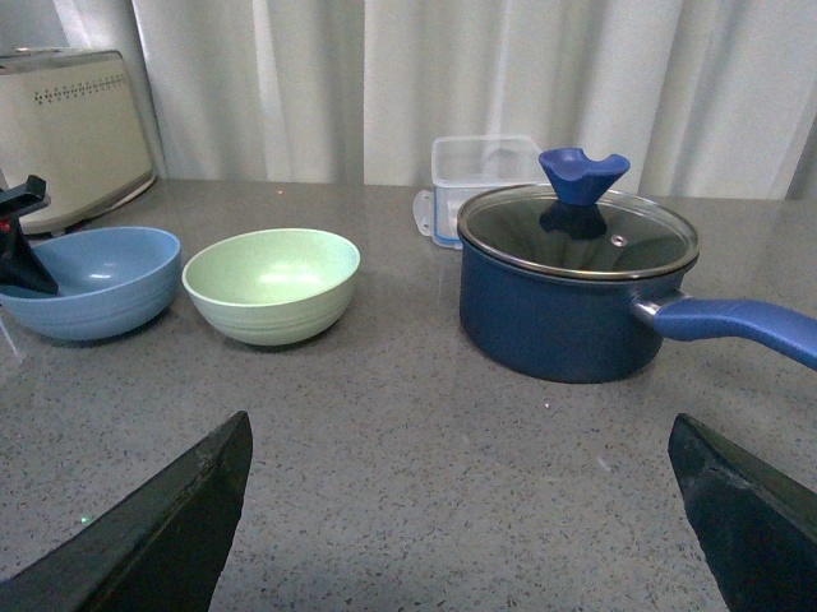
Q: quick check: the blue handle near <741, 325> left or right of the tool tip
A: The blue handle near <741, 325>? right.
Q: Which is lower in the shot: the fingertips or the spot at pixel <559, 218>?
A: In the shot, the fingertips appear lower than the spot at pixel <559, 218>.
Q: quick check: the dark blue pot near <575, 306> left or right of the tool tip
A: The dark blue pot near <575, 306>? right.
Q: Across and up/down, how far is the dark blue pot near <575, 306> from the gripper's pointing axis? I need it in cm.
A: It's 9.4 centimetres to the right and 8.5 centimetres down.
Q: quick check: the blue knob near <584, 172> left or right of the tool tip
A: The blue knob near <584, 172>? right.
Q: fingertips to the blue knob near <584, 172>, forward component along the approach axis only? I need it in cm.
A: About 26.4 centimetres.
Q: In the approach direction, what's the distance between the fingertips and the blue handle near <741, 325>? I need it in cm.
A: Approximately 14.3 centimetres.
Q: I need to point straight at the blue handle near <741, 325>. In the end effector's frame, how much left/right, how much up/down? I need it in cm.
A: In the gripper's frame, pointing the fingers straight at the blue handle near <741, 325> calls for a shift of 16.0 centimetres to the right and 6.5 centimetres down.
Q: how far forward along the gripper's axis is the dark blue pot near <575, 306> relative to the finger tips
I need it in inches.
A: I'd say 7.8 inches.
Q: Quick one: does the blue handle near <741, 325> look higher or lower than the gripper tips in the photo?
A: In the photo, the blue handle near <741, 325> appears higher than the gripper tips.
